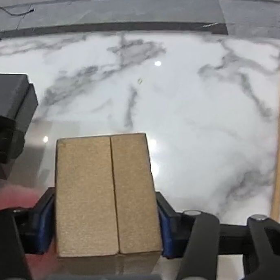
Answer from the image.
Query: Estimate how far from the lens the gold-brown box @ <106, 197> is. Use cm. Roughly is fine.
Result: 11
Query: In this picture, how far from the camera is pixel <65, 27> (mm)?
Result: 1053
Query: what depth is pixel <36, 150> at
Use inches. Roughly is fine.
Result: 10
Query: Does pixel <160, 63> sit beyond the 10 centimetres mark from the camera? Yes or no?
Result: yes
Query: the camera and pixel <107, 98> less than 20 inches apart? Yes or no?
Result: yes
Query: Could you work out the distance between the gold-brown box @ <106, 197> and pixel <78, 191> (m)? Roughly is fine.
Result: 0.01
